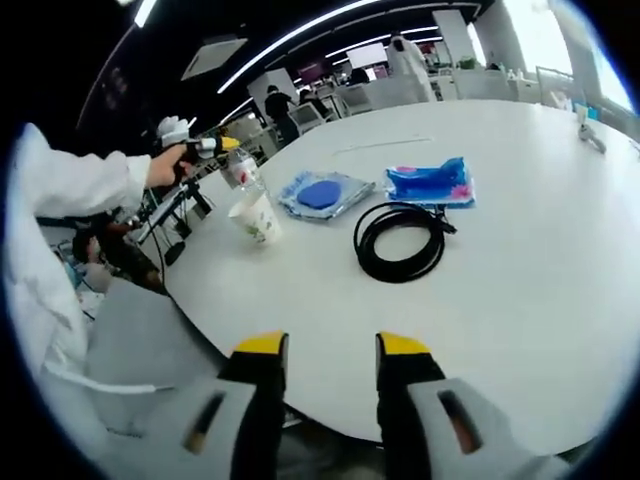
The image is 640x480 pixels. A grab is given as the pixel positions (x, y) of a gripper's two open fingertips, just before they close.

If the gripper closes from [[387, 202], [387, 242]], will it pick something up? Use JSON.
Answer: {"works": true}

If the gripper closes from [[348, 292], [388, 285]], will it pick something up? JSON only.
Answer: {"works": false, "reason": "misses"}

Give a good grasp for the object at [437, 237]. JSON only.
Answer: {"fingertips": [[349, 250], [382, 243]]}

